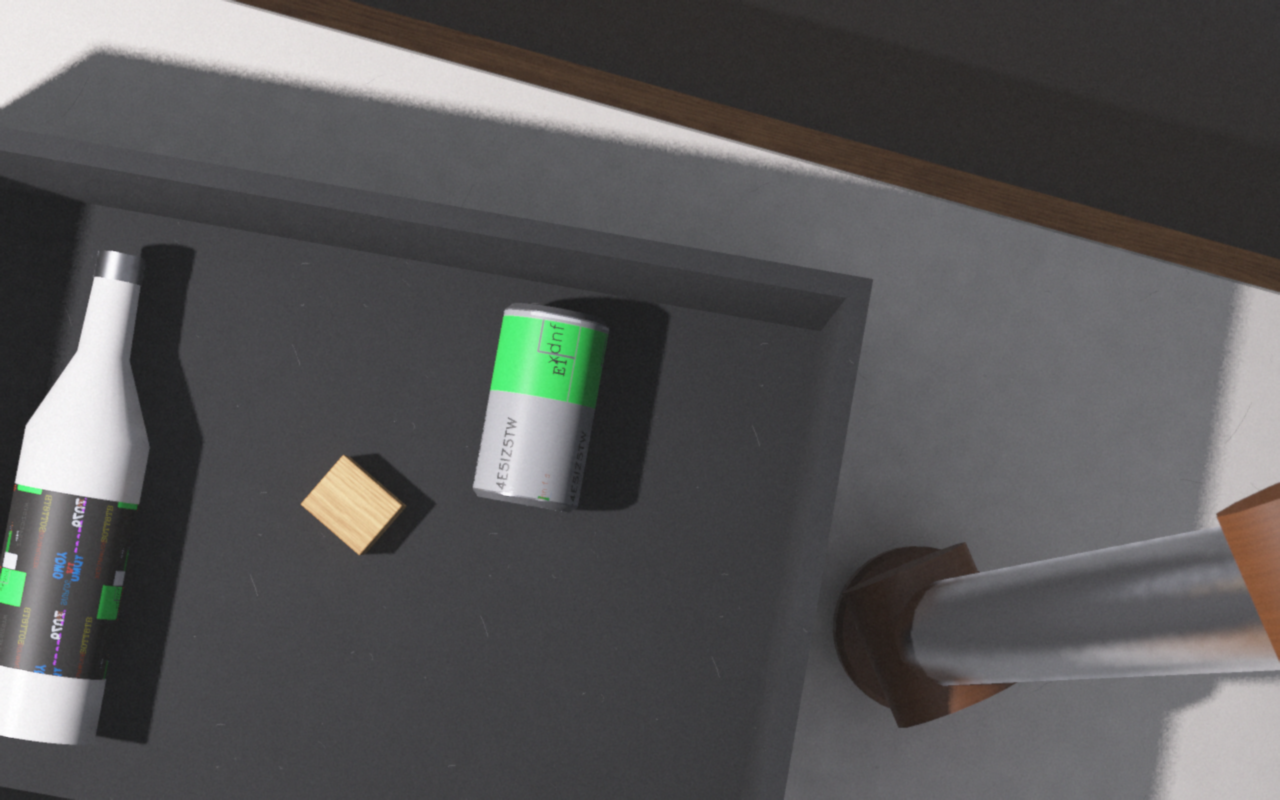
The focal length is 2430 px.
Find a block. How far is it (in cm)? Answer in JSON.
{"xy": [353, 505], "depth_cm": 151.5}
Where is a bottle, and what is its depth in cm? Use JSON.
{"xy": [74, 524], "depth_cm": 147.0}
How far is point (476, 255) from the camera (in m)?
1.45
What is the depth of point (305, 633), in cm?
153.9
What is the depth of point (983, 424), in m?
1.54
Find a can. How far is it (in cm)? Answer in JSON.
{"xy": [541, 407], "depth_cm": 147.9}
